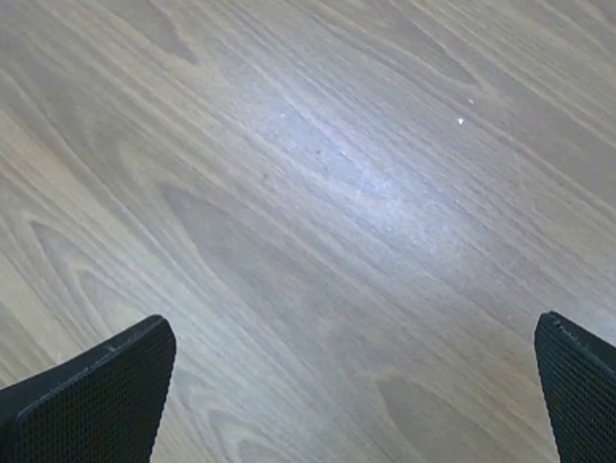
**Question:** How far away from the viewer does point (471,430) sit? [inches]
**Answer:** about 10.7 inches

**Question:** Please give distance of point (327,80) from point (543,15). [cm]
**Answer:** about 11.3 centimeters

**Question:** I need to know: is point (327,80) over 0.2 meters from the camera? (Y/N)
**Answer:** Y

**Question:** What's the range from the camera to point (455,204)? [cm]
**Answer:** about 29.5 centimeters

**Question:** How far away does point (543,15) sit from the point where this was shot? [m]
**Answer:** about 0.299 meters

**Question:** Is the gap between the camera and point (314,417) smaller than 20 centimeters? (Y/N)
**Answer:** N

